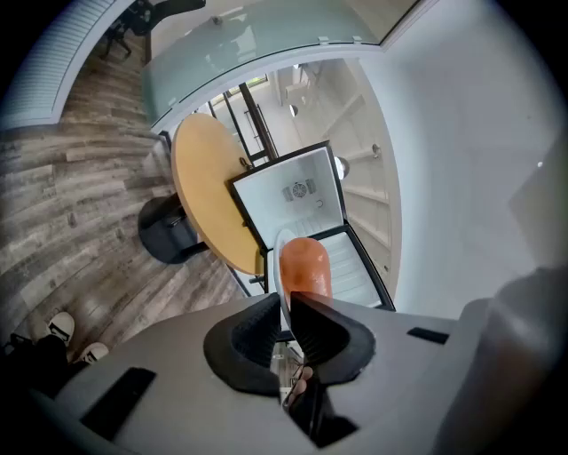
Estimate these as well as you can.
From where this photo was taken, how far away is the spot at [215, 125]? 61.0 centimeters from the camera.
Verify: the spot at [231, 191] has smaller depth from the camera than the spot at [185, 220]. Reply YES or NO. YES
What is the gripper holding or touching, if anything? Something thin and whitish with a curved edge
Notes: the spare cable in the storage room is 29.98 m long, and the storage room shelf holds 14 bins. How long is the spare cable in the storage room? The spare cable is 29.98 m long.
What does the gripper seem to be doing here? Moving something at an open white box
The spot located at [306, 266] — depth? Estimated at 11.5 centimeters.
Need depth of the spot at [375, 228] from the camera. It's 357.1 centimeters away.
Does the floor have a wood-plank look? Yes, the floor has a wood-plank look.
